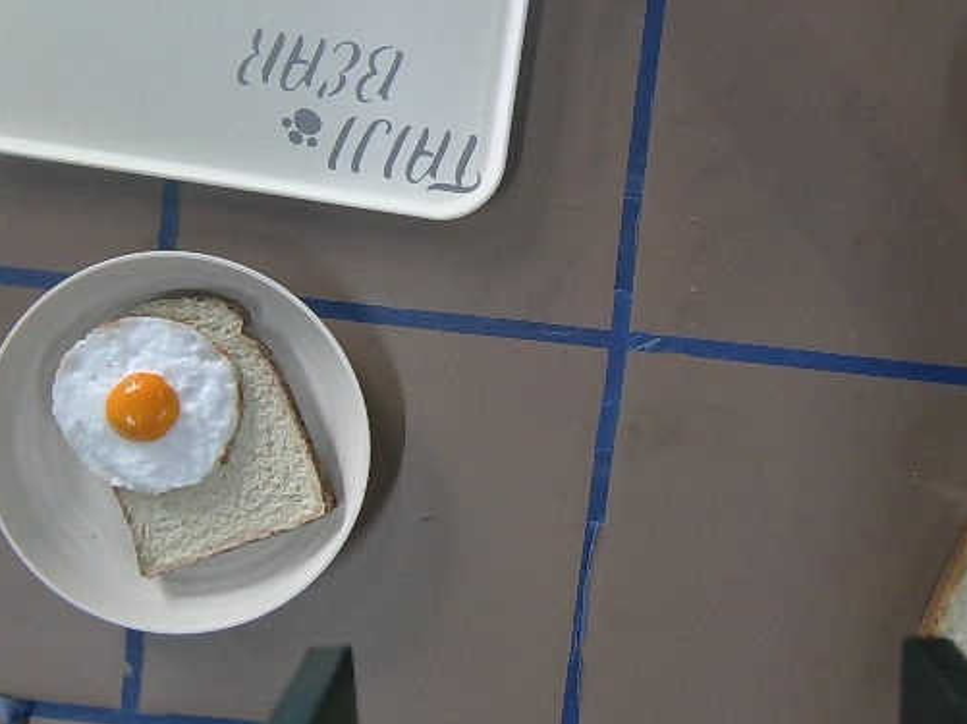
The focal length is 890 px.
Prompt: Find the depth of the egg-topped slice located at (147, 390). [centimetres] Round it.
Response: 45 centimetres

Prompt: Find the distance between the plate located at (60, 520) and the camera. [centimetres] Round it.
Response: 47 centimetres

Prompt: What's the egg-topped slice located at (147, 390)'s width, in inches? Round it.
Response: 4 inches

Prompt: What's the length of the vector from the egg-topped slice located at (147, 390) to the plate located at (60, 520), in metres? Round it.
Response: 0.09 metres

